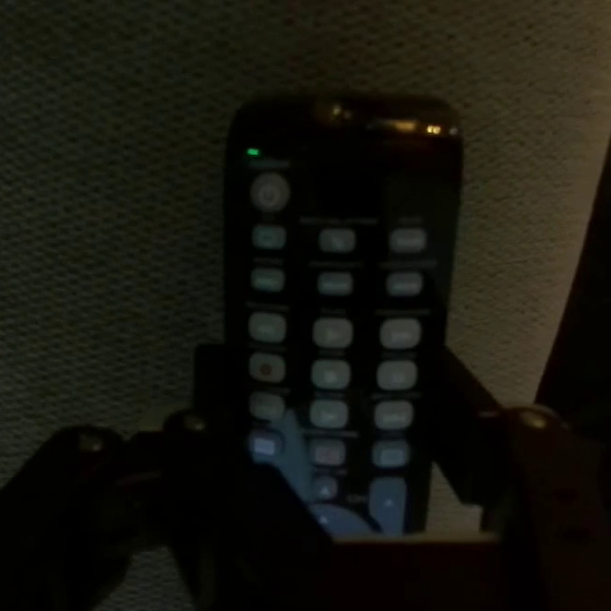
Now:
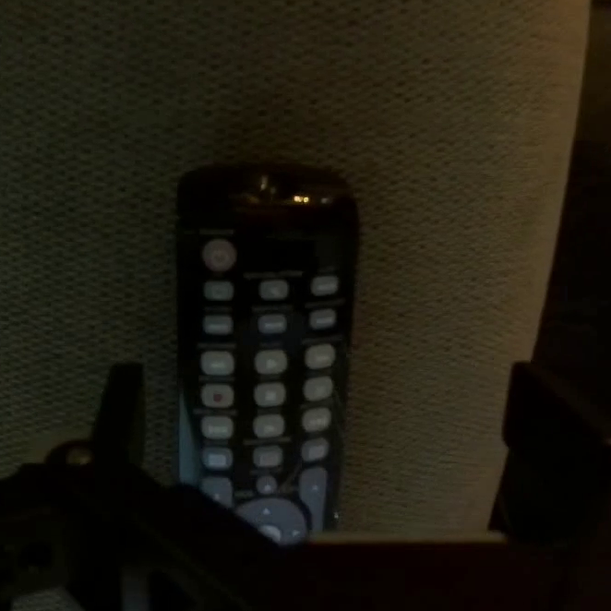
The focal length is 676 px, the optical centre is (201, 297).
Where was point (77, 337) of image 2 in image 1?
[161, 294]
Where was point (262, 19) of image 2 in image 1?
out of view
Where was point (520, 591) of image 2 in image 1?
on the gripper
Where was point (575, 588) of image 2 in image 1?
on the gripper
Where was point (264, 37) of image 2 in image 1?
out of view
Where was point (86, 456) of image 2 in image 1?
on the gripper
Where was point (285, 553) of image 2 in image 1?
on the gripper
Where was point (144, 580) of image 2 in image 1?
on the gripper
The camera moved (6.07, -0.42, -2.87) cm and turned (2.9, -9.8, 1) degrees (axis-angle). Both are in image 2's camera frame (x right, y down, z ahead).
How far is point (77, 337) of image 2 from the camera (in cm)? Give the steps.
In image 1: (161, 294)
Lens distortion: small
Corrected for the turn = (161, 294) rotated by (-2.9, 9.8, -1) degrees = (277, 328)
Parallax in x = 277 - 77 = 200 px
Pixels from centre = 277 - 201 = 76 px
Depth = (focal length * move right - pixels from centre * move ahead) / parallax = (676 * 6.07 - 76 * (-2.87)) / 200 = (4103.32 - (-218.12)) / 200 = 4321.44 / 200 = 21.6 cm
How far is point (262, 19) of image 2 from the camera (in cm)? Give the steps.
In image 1: out of view, so can't triangulate
Estimated depth: about 18.5 cm
